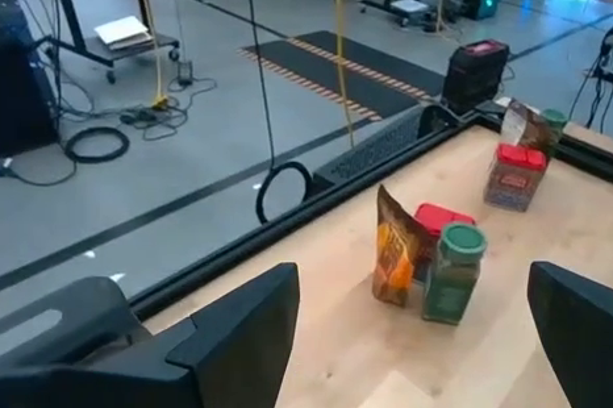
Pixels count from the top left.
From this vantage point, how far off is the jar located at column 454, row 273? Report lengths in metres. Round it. 0.40 metres
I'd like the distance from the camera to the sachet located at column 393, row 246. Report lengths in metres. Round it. 0.43 metres
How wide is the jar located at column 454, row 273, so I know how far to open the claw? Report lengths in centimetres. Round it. 4 centimetres
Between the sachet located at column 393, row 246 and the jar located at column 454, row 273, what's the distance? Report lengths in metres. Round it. 0.07 metres
